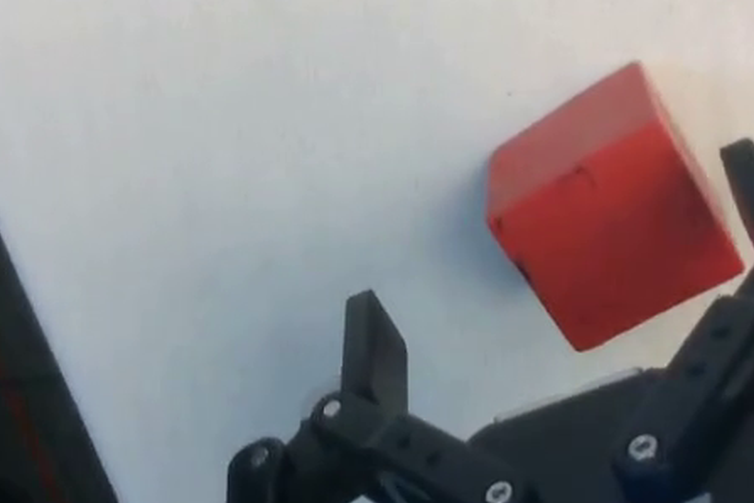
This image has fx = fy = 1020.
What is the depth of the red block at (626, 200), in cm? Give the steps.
True span ≈ 5.0 cm
Opposite edges: (515, 263), (694, 163)
Apparent span = √((694 - 515)² + (263 - 163)²) = 205 px
Distance from the camera = focal length · true span / apparent span = 1020 · 5.0 / 205 = 24.9 cm
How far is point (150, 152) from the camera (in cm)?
31.7
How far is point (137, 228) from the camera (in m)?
0.332
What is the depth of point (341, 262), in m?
0.330
